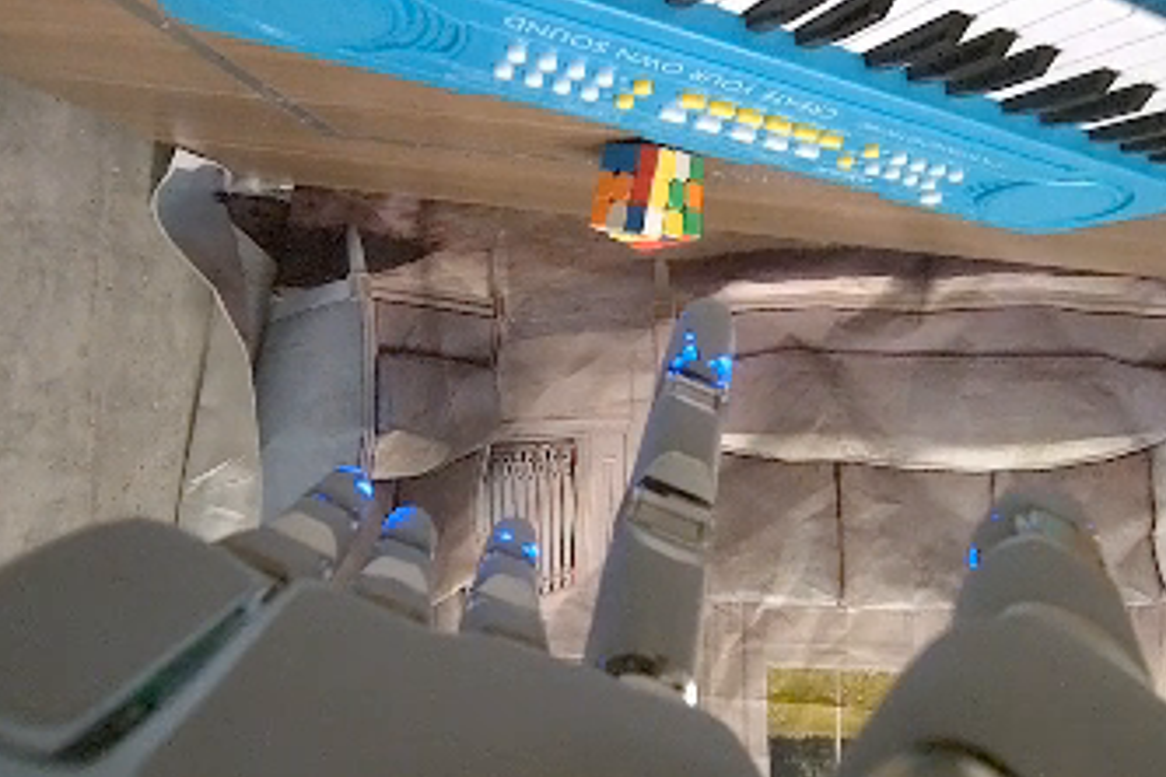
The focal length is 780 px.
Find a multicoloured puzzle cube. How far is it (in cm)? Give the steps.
Position in the image: (653, 176)
Opposite edges: (597, 196), (702, 196)
Size in pixels = 702 - 597 = 105 px
True size: about 7.4 cm
Distance from the camera = focal length * true size / size in pixels = 780 * 7.4 / 105 = 55.0 cm
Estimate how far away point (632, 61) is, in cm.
26.2
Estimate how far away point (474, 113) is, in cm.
52.5
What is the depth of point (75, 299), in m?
0.70
